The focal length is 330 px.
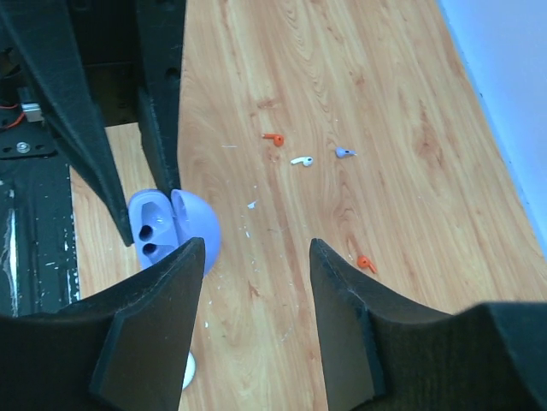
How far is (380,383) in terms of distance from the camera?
2.50 inches

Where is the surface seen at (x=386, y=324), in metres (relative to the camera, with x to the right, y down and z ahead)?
(0.020, 0.021, 0.056)

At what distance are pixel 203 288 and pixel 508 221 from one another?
520 millimetres

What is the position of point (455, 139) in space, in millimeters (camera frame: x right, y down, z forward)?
(332, -113, 592)

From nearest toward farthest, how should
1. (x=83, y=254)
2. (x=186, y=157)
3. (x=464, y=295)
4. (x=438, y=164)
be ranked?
(x=83, y=254), (x=186, y=157), (x=464, y=295), (x=438, y=164)

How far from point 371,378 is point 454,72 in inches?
28.75

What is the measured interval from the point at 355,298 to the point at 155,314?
0.052 metres

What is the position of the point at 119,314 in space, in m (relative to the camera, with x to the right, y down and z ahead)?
(-0.031, 0.023, 0.068)

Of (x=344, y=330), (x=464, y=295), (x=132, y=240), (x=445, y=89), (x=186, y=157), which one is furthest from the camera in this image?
(x=445, y=89)

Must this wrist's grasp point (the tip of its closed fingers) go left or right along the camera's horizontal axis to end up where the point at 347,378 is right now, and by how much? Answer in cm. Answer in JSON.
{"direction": "right", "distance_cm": 2.5}

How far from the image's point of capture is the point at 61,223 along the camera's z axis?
0.404m

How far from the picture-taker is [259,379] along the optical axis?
1.326ft

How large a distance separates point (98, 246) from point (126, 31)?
322 millimetres

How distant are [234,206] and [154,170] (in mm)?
274

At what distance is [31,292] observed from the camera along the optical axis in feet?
1.231

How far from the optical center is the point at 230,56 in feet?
1.750

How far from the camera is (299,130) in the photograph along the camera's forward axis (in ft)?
1.712

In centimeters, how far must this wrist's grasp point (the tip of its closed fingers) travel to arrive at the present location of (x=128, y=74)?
11.4

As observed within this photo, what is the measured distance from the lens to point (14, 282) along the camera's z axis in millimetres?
373

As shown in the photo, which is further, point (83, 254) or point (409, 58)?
point (409, 58)

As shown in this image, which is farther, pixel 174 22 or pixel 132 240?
pixel 132 240

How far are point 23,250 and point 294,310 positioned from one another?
0.337 meters

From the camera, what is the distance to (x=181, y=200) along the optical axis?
160 millimetres

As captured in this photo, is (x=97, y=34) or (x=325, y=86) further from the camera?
(x=325, y=86)

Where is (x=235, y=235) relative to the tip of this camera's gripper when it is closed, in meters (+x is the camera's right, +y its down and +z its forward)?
(-0.042, 0.024, 0.301)

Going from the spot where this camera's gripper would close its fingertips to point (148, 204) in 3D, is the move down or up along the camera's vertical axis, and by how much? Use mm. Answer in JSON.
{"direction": "up", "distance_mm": 19}

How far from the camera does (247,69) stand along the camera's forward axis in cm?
53.4
